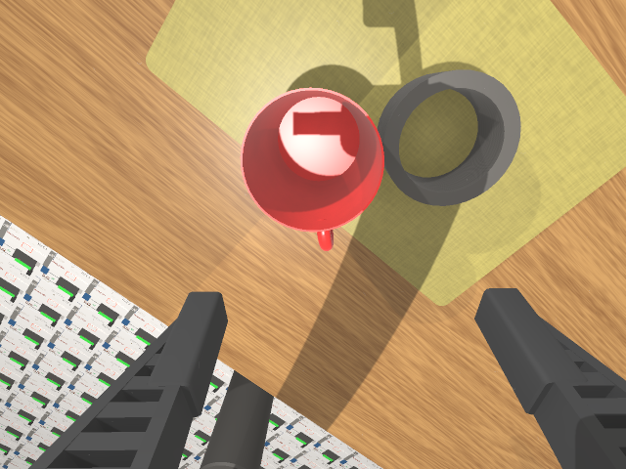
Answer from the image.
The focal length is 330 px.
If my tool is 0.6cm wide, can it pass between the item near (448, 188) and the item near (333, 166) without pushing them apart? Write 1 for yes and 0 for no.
1

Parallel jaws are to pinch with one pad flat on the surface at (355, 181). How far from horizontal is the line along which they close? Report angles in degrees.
4

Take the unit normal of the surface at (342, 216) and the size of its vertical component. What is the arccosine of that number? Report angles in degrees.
89

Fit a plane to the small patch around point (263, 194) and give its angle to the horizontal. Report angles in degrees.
89

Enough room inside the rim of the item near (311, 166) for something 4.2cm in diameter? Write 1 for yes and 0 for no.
1

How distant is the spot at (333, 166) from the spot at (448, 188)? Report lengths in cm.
10.1

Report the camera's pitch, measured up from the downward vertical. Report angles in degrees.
24

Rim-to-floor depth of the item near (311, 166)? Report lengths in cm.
10.2

